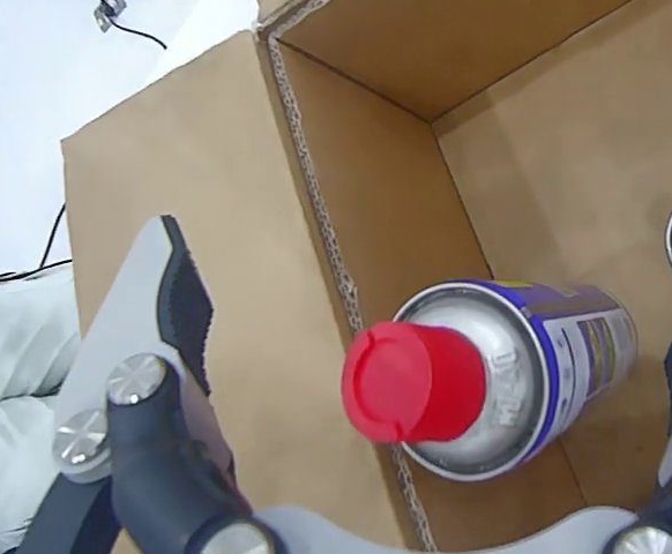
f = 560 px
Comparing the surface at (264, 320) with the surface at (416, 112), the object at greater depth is the surface at (416, 112).
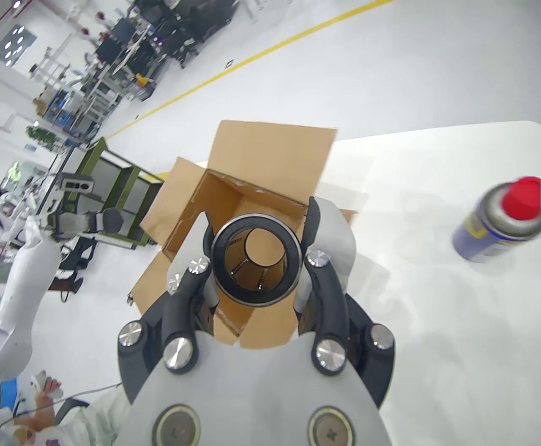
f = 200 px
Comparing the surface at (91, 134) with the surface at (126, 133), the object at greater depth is the surface at (91, 134).
